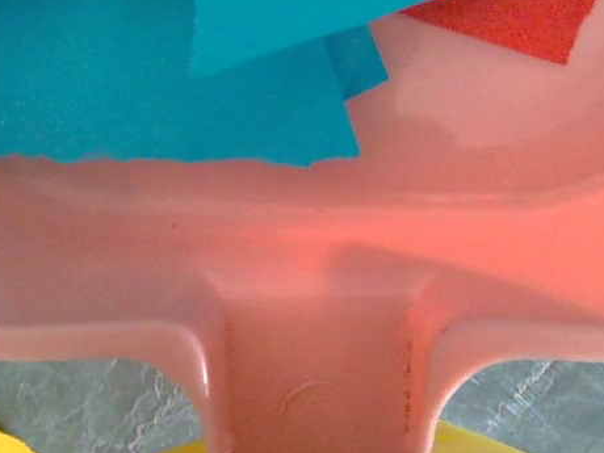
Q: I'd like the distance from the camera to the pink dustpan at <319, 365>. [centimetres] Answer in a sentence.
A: I'd say 6.1 centimetres.
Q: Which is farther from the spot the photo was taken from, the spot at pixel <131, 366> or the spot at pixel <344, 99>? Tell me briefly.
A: The spot at pixel <131, 366>, by depth.
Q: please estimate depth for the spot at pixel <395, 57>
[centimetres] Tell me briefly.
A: 7.7 centimetres, roughly.
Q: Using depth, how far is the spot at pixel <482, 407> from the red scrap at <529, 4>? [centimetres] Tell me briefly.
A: About 11.5 centimetres, straight-line.
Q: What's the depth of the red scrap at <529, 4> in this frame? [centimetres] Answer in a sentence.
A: The camera is 7.2 centimetres from the red scrap at <529, 4>.
